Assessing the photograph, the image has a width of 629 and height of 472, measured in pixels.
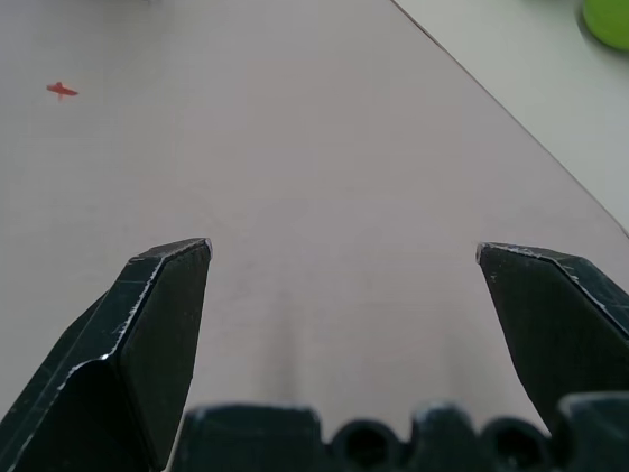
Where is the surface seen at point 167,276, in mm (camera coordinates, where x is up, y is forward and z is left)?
(-7, 74, 24)

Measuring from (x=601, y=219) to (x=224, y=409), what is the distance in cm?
24.8

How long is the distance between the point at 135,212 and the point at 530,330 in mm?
166

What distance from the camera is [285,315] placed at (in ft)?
0.618

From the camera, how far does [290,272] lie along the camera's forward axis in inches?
7.74

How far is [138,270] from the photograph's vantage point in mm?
71

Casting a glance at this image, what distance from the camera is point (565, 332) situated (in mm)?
71

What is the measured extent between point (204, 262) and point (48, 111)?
0.528ft

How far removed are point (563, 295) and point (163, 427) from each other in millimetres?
67

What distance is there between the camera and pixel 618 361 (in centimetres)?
6.1

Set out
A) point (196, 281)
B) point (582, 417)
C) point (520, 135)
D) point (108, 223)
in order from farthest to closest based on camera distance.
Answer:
point (520, 135) → point (108, 223) → point (196, 281) → point (582, 417)

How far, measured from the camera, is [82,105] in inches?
8.37

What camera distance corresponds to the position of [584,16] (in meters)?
0.290

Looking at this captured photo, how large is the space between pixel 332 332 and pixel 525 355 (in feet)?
0.363

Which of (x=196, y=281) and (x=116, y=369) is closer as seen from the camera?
(x=116, y=369)

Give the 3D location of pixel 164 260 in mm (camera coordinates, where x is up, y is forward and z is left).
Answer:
(-4, 75, 25)

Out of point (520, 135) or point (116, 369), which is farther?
point (520, 135)

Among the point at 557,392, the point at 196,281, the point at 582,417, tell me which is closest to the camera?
the point at 582,417

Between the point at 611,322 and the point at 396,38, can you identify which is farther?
the point at 396,38

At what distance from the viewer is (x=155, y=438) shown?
6.5 cm

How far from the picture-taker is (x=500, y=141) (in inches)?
9.76

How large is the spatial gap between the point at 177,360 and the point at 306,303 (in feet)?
0.383

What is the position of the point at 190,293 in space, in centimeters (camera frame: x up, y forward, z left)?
(-1.1, 8.7, 2.4)
